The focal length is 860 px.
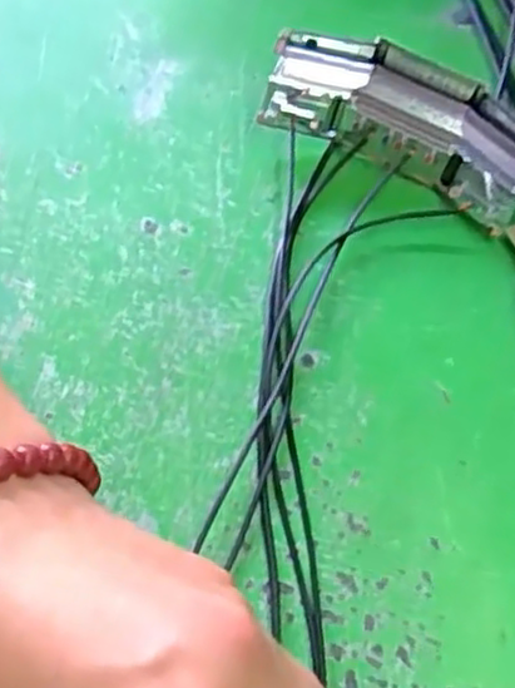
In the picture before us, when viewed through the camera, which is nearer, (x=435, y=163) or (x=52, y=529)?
(x=52, y=529)

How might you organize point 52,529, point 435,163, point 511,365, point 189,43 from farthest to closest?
point 189,43 > point 435,163 > point 511,365 > point 52,529

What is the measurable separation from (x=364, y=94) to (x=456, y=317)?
0.287 ft

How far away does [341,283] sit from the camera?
0.984 feet

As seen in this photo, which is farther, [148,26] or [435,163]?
[148,26]

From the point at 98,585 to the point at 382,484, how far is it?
111mm

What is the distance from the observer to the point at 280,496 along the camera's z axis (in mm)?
265

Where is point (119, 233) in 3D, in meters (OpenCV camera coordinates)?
(-0.050, -0.039, 0.309)

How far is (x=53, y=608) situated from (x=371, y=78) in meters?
0.221

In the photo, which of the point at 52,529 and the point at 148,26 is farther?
the point at 148,26

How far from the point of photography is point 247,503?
26.2cm

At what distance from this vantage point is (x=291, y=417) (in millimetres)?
275

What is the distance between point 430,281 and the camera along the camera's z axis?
0.305m

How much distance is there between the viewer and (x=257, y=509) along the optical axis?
0.261 m

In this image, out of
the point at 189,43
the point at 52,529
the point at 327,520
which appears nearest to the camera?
the point at 52,529

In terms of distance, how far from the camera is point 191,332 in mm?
291

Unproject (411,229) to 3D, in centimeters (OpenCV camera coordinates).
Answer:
(5.3, -3.9, 31.1)

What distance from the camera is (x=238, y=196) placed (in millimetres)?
319

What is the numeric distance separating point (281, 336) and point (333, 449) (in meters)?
0.042

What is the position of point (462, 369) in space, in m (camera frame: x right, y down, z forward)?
(0.066, 0.009, 0.287)

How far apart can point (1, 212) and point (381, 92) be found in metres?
0.144

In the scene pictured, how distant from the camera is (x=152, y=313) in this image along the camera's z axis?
295mm
